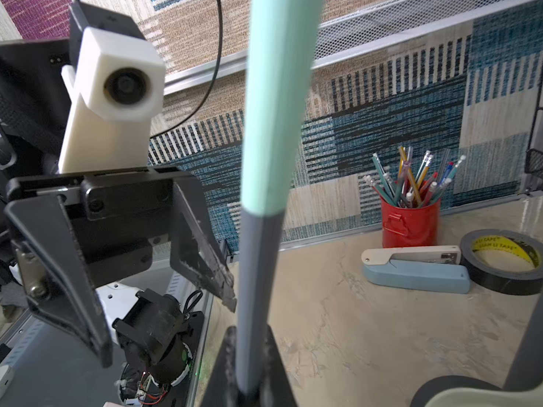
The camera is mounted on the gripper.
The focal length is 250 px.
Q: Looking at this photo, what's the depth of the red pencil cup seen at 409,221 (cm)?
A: ~44.8 centimetres
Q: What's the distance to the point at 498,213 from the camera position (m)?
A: ~0.546 metres
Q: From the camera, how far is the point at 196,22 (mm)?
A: ~444 millimetres
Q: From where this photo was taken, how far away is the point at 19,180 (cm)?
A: ~12.3 centimetres
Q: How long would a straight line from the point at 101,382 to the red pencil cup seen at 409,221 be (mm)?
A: ~608 millimetres
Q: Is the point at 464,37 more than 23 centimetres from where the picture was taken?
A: Yes
